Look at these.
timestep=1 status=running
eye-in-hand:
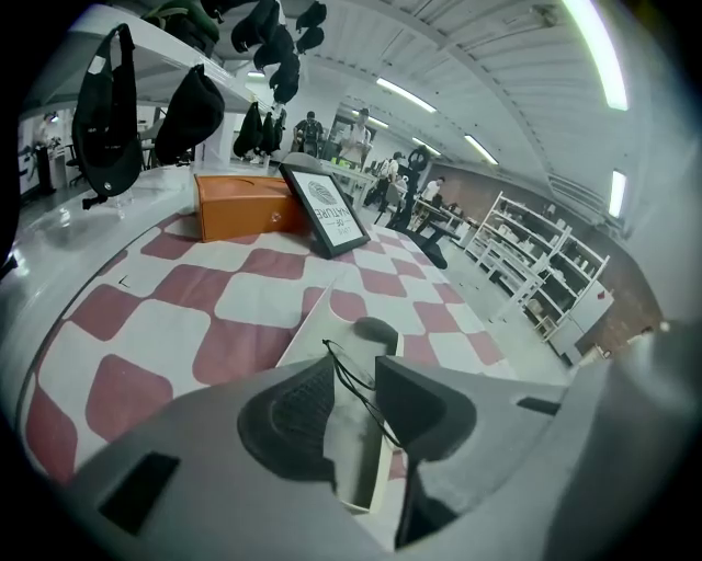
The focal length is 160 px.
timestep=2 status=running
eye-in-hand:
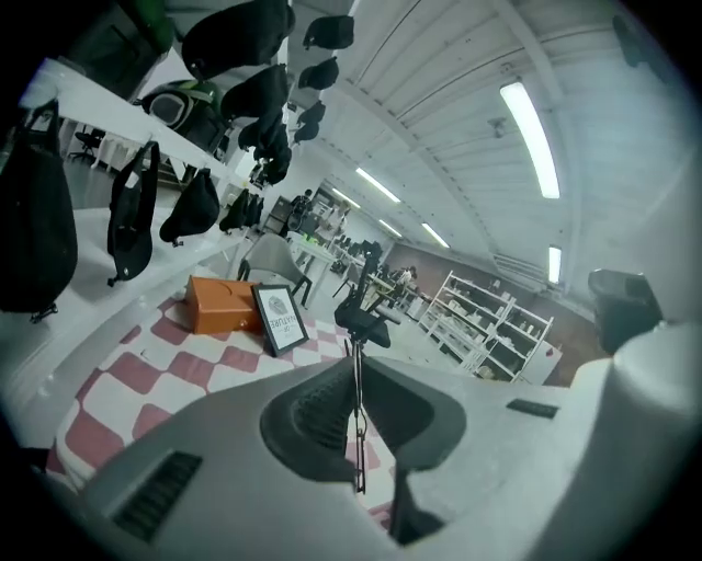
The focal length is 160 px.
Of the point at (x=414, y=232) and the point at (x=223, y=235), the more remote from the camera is the point at (x=414, y=232).
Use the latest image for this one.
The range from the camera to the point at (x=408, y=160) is 252.7 centimetres.
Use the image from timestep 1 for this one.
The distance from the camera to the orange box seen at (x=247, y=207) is 22.4 centimetres.
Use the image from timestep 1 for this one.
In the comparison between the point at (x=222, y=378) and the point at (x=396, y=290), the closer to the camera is the point at (x=222, y=378).
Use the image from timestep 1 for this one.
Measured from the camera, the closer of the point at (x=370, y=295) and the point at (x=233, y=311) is the point at (x=233, y=311).
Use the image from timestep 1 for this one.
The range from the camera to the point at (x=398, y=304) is 25.0 centimetres.
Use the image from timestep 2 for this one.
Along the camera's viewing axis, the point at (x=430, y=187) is 293.9 centimetres out.
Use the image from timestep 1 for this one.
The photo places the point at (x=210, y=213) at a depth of 18.4 centimetres.
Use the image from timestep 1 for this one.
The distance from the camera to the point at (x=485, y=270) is 357.4 centimetres.
